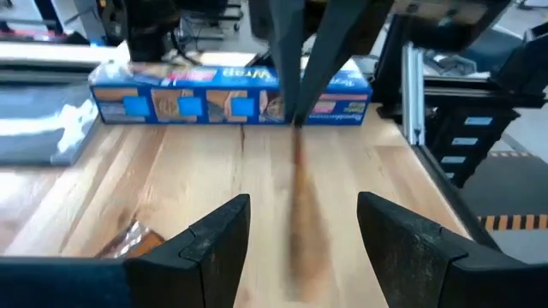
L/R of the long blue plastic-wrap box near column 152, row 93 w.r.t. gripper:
Left.
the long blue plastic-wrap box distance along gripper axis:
24 cm.
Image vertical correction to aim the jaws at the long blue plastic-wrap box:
Up.
